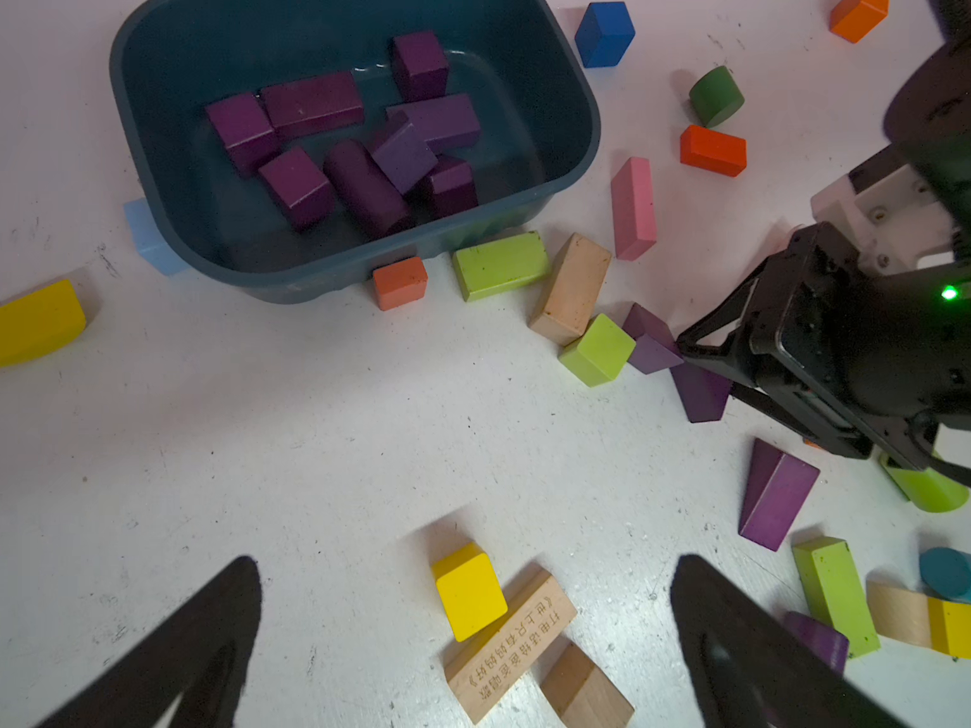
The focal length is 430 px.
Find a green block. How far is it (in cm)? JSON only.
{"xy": [832, 587], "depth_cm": 26.4}
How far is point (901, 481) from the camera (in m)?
0.295
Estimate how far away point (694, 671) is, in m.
0.087
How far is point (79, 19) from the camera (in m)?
0.274
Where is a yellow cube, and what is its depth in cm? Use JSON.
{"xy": [465, 578], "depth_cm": 21.3}
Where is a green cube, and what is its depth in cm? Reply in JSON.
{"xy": [596, 354], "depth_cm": 25.4}
